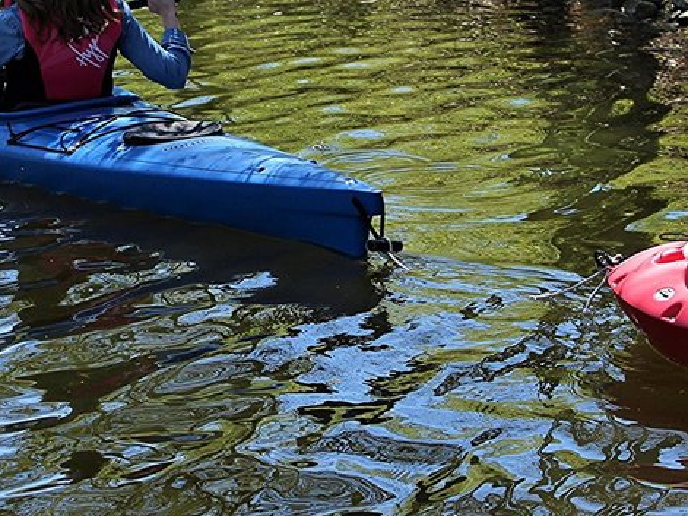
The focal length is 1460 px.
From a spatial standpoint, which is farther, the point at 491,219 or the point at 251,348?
the point at 491,219

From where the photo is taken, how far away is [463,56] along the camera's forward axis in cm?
877

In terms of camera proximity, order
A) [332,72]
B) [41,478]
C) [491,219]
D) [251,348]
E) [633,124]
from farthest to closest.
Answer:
[332,72] → [633,124] → [491,219] → [251,348] → [41,478]

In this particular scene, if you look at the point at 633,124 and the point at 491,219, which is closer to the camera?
the point at 491,219

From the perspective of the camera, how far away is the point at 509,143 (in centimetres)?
684

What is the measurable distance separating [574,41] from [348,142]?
271 cm

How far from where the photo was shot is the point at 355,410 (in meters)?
4.14

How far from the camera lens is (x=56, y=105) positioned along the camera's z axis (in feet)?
20.7

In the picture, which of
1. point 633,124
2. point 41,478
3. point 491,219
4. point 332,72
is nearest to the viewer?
point 41,478

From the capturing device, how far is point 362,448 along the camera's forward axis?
3.90 metres

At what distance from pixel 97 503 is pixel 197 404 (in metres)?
0.63

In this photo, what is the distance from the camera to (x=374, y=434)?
397 centimetres

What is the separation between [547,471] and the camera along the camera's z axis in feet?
12.3

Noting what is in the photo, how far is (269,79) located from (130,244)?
2927 mm

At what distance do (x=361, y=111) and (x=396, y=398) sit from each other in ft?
11.5

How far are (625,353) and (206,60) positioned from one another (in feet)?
16.8

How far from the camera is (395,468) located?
12.4 feet

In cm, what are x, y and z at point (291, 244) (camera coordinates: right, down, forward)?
(-20, -5, 547)

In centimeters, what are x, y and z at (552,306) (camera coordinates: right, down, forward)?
(69, 16, 482)

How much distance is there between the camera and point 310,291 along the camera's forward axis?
16.7 feet

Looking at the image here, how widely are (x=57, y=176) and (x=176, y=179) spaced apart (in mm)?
676

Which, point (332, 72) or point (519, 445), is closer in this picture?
point (519, 445)

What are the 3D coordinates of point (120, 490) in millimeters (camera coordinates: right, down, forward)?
(-564, 585, 3711)
